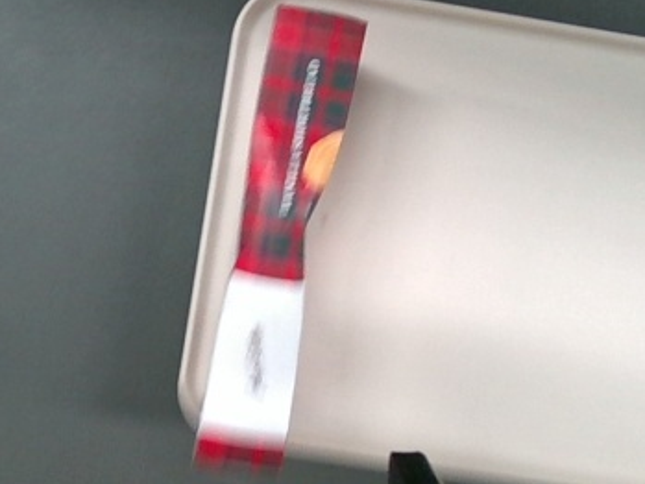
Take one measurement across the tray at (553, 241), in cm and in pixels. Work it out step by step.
Actual size ≈ 26.9 cm
Edge pixels: (489, 481), (540, 22)
Size in the image = √((540 − 489)² + (481 − 22)²) = 462 px
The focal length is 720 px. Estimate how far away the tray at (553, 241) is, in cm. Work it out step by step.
Depth = focal length × actual size ÷ size in the image = 720 × 26.9 ÷ 462 = 41.9 cm
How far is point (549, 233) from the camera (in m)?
0.411
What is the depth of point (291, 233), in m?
0.313
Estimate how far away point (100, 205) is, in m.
0.414
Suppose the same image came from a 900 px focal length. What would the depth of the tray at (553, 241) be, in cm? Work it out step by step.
Depth = focal length × actual size ÷ size in the image = 900 × 26.9 ÷ 462 = 52.4 cm
